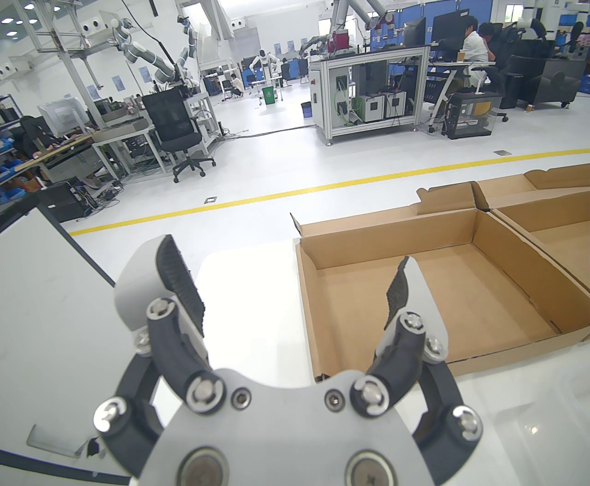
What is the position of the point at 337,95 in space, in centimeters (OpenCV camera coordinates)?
(61.2, -186.6, 266.1)

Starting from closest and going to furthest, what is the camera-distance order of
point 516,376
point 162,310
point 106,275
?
point 162,310 < point 516,376 < point 106,275

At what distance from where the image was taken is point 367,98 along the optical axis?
265.9cm

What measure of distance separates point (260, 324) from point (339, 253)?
0.593ft

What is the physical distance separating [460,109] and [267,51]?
189.35 inches

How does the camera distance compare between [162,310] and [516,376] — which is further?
[516,376]

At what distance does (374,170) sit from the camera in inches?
86.35

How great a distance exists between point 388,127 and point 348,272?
336.4 centimetres

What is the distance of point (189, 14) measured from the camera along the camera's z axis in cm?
327.5

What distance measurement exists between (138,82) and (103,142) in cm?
166.6

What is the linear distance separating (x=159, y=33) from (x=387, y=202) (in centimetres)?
455.3

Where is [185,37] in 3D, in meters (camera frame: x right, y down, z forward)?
(-1.692, -3.458, 3.399)

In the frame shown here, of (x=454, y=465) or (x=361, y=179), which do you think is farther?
(x=361, y=179)

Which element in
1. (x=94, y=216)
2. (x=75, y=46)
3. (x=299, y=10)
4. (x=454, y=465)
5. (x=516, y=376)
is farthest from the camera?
(x=299, y=10)

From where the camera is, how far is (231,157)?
3.163m

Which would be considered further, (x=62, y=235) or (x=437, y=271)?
(x=62, y=235)

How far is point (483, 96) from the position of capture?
2236mm

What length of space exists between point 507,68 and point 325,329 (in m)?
4.259

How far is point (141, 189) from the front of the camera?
9.516 ft

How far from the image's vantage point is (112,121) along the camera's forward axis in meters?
3.299

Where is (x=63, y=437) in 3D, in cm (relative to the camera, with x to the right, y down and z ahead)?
(-39.8, 33.9, 33.6)

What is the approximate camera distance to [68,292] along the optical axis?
42.1cm

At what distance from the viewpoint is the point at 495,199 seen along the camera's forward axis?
1.317 ft
